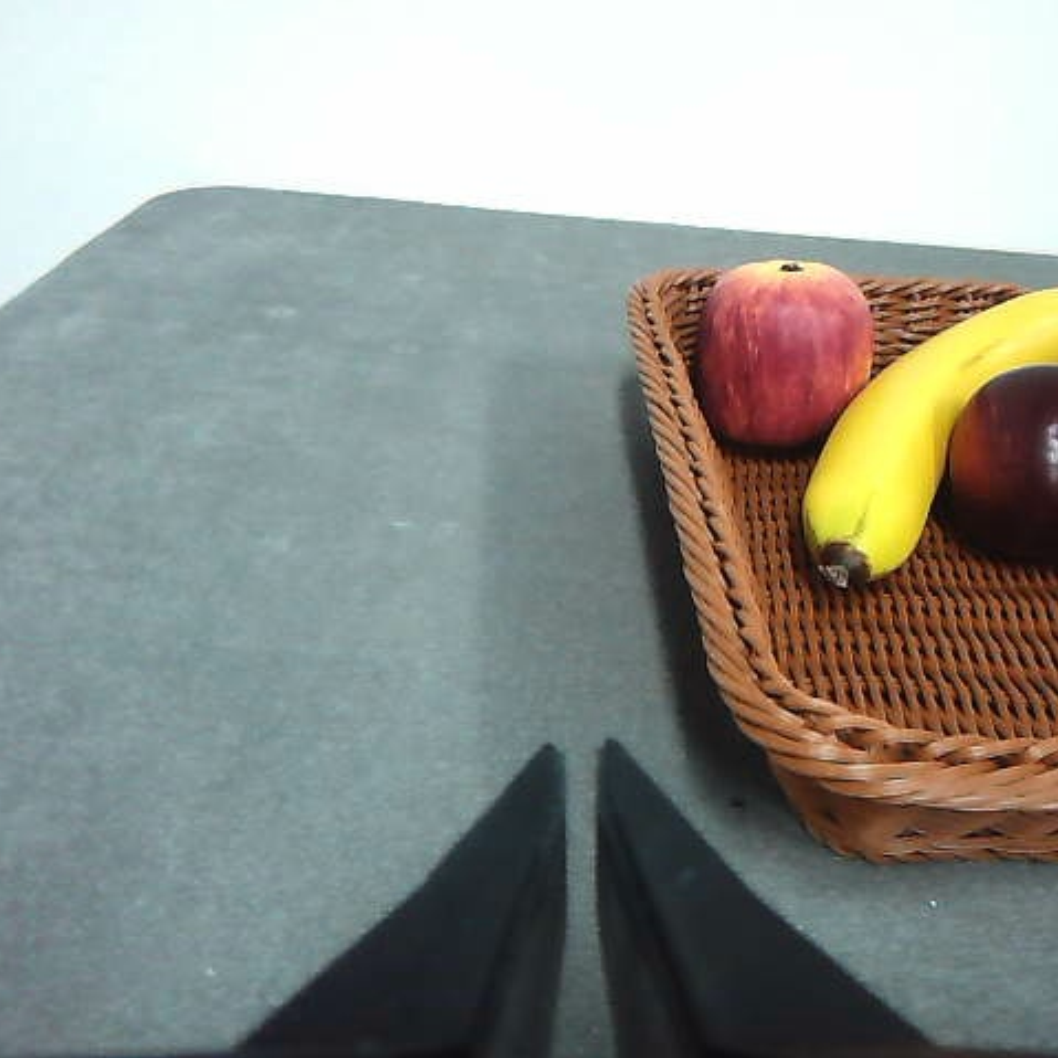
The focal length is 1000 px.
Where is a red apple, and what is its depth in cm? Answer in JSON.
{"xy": [785, 352], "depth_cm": 37.2}
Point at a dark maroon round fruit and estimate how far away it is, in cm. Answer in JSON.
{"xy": [1052, 458], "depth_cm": 32.5}
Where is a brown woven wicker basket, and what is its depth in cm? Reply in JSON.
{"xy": [1008, 754], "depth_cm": 20.6}
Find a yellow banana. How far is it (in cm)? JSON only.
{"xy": [942, 407], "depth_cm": 36.2}
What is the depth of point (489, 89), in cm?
65.6
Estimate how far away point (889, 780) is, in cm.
20.2
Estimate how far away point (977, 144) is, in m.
0.681
